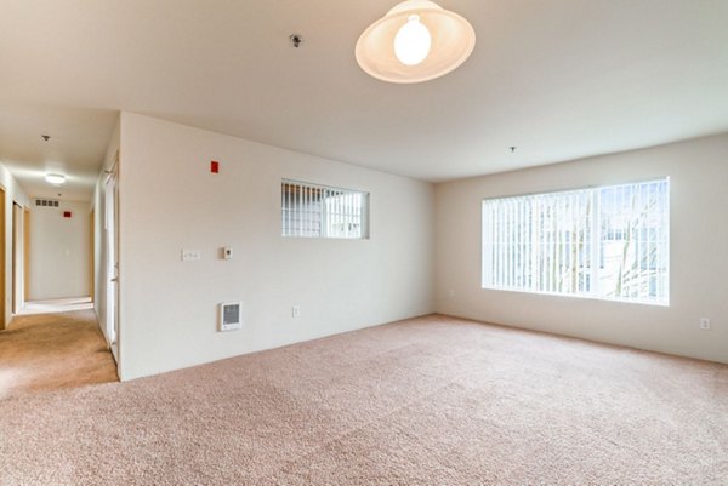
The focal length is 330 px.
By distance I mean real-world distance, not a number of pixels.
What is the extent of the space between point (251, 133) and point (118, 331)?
2370 millimetres

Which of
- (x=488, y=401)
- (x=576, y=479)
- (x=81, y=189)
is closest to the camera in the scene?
(x=576, y=479)

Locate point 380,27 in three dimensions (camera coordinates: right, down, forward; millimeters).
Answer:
(71, -935, 1420)

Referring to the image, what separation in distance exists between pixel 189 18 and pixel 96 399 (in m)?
2.89

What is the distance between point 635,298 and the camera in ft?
13.7

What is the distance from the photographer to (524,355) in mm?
3760

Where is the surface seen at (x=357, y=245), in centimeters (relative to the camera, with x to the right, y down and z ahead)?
(-10, 4, 500)

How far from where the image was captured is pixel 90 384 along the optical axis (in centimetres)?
292

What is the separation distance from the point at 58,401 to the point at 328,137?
133 inches

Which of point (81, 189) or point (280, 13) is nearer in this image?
point (280, 13)

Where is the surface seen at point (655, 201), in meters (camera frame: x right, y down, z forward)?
(3.59, -0.51, 4.03)

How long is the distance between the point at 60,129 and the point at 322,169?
2.83 meters

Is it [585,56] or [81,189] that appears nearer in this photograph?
[585,56]

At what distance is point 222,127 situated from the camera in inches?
136

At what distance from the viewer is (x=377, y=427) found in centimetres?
224

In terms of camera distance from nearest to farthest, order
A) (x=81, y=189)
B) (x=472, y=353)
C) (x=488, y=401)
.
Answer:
(x=488, y=401) < (x=472, y=353) < (x=81, y=189)

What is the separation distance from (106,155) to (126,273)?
2235 mm

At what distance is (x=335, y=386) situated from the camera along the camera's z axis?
2.90m

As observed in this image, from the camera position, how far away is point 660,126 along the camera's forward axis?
331 centimetres

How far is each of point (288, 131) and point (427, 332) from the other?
3.30 metres

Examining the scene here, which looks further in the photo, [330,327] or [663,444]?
[330,327]

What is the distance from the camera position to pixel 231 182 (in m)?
3.70

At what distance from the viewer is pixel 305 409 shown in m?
2.48
